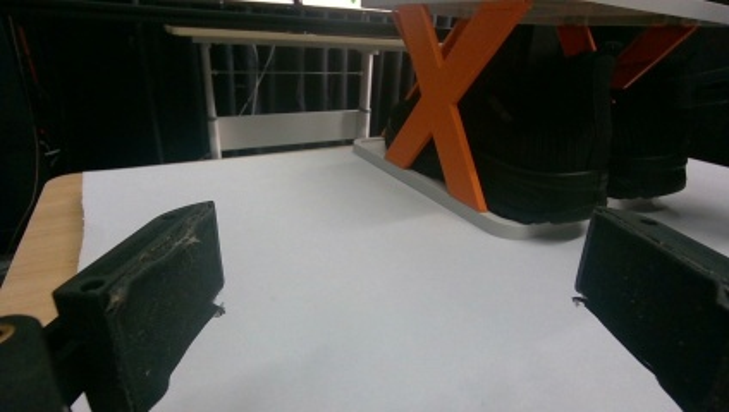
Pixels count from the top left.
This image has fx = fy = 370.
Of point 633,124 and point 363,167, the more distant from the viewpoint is point 363,167.
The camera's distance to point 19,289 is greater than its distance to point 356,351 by 53 millimetres.
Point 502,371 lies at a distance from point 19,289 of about 281 millimetres.
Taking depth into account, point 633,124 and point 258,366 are 332 millimetres apart.
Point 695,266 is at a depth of 65 millimetres.
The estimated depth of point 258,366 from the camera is 162 millimetres.
